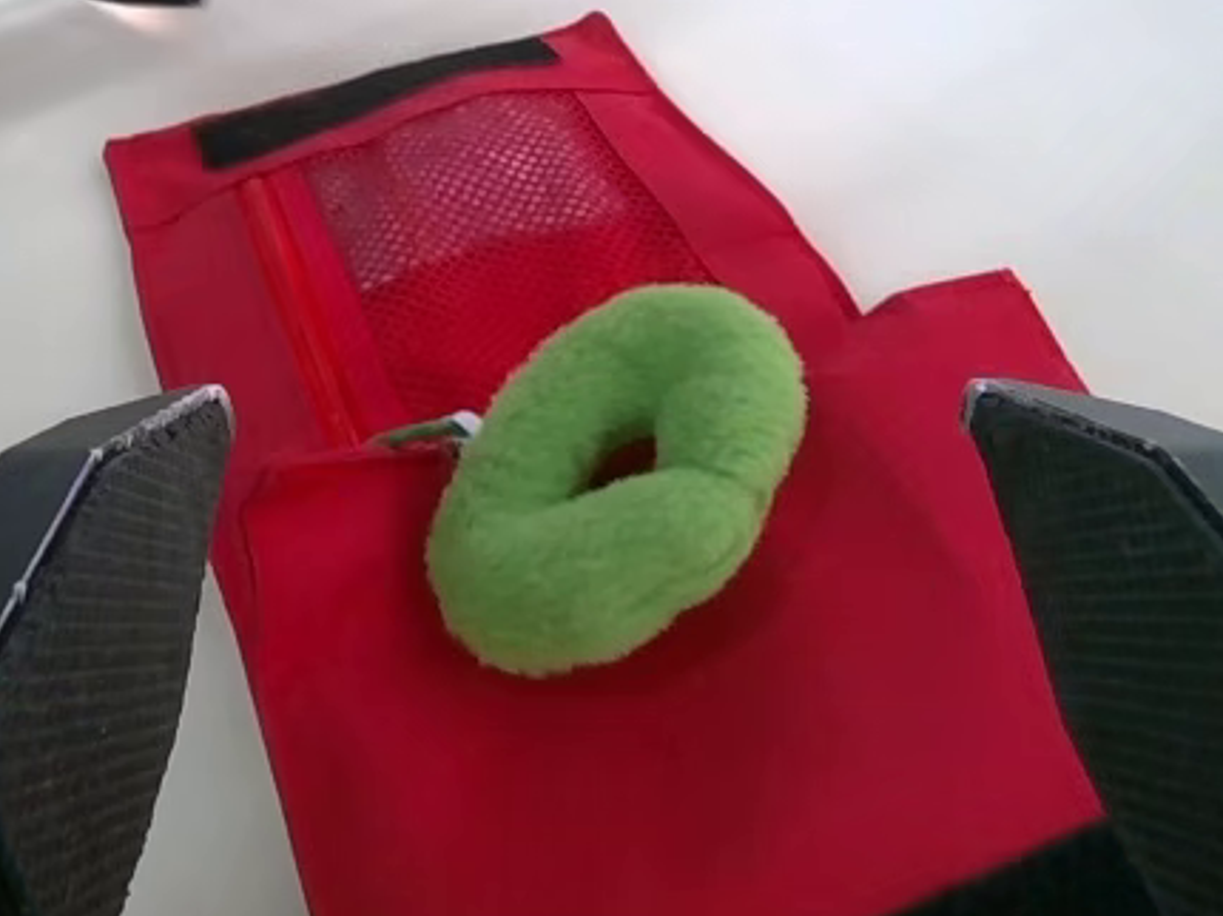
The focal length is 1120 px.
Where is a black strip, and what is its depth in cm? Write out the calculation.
Pixel: (376, 95)
Endpoints: (200, 148), (553, 50)
Size in the image = √((553 − 200)² + (148 − 50)²) = 366 px
Actual size ≈ 12.4 cm
Distance = focal length × actual size / size in the image = 1120 × 12.4 / 366 = 37.9 cm
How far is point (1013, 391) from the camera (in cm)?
9.8
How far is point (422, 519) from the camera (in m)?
0.215
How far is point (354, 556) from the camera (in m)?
0.212
